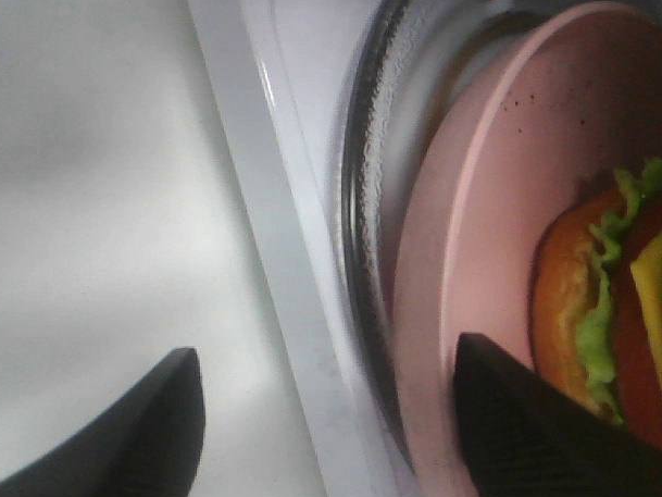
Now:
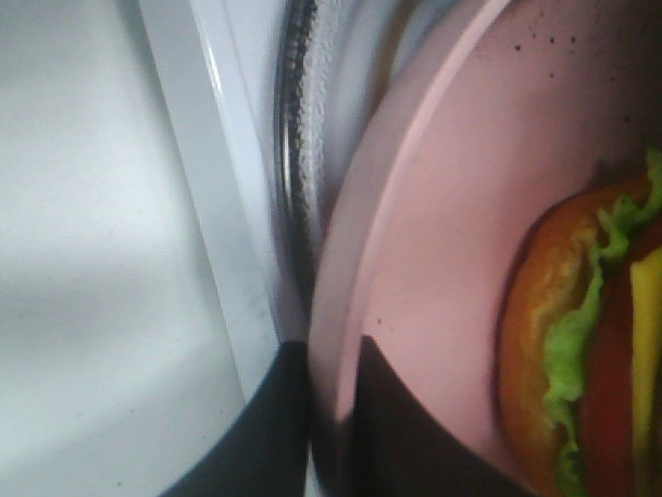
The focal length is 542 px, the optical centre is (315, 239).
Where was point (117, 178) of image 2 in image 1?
[200, 254]
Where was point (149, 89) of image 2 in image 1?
[223, 176]
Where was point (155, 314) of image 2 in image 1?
[233, 369]
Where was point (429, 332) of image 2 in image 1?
hidden
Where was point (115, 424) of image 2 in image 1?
[203, 469]
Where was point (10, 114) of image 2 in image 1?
[116, 209]
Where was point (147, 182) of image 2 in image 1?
[223, 255]
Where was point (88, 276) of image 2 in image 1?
[178, 340]
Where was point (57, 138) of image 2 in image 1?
[152, 225]
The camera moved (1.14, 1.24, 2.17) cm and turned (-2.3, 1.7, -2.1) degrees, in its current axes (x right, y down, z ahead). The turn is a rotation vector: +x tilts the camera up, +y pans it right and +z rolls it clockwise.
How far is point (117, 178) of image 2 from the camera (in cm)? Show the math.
Match in image 1: (200, 254)
Lens distortion: small
Without the rotation = (200, 254) rotated by (2.3, -1.7, 2.1) degrees = (183, 228)
Shift in x = 183 - 117 = 66 px
Pixels from centre = 183 - 315 = -132 px
Depth = (focal length × move right - pixels from centre × move ahead) / shift = (542 × 1.14 - (-132) × 2.17) / 66 = (617.88 - (-286.44)) / 66 = 904.32 / 66 = 13.7 cm
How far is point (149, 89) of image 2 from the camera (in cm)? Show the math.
Match in image 1: (223, 176)
Lens distortion: small
Without the rotation = (223, 176) rotated by (2.3, -1.7, 2.1) degrees = (209, 150)
Shift in y = 150 - 89 = 61 px
Pixels from centre = 150 - 239 = -89 px
Depth = (focal length × move down - pixels from centre × move ahead) / shift = (542 × 1.24 - (-89) × 2.17) / 61 = (672.08 - (-193.13)) / 61 = 865.21 / 61 = 14.2 cm
